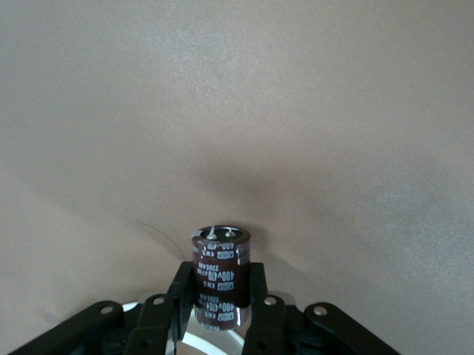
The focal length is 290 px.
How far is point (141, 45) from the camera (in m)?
0.164
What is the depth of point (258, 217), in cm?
17.3
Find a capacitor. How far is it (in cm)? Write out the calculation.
Location: (221, 259)
Opposite edges: (221, 225), (221, 330)
Apparent span = 330 - 225 = 105 px
Real span: about 5.3 cm
Depth = focal length * real span / apparent span = 290 * 5.3 / 105 = 14.6 cm
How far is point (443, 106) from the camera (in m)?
0.148
